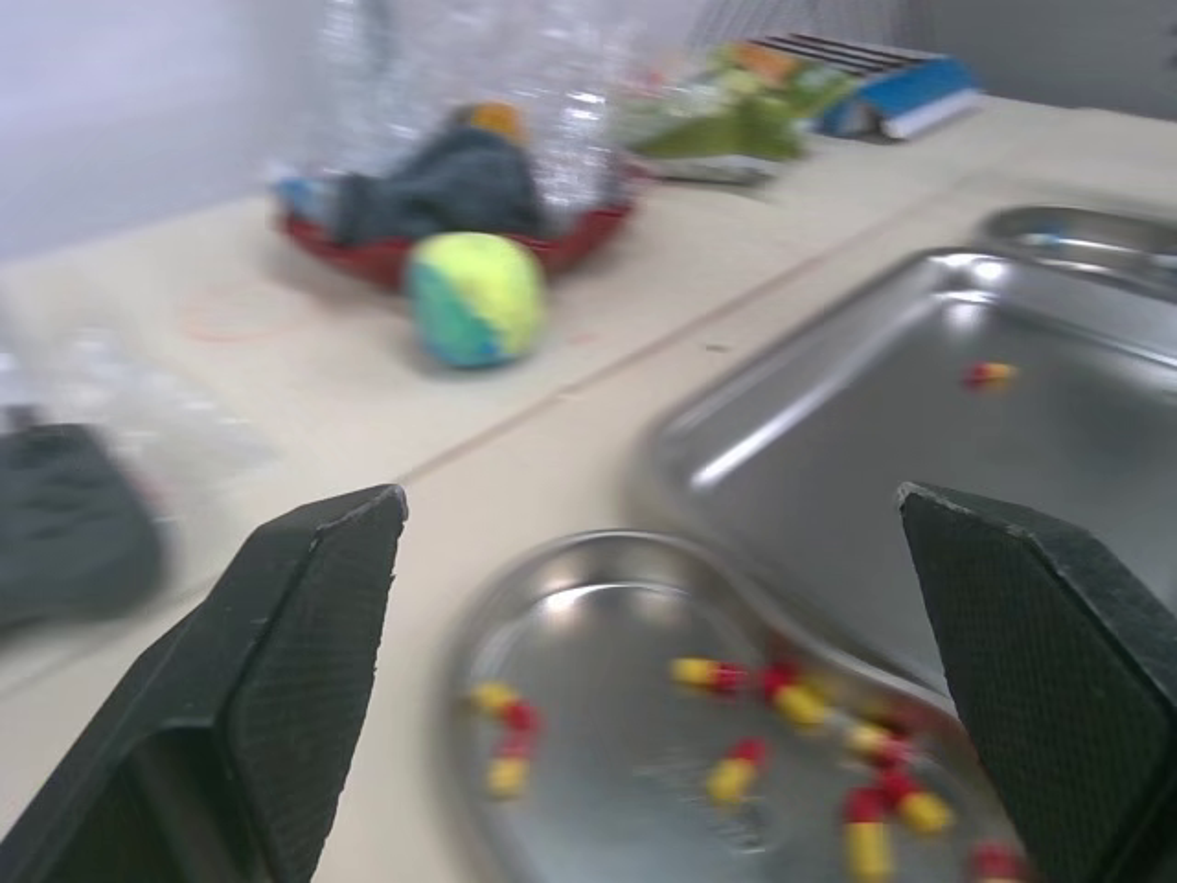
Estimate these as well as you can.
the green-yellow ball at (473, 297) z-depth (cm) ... 34.5
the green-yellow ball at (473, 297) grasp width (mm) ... 65
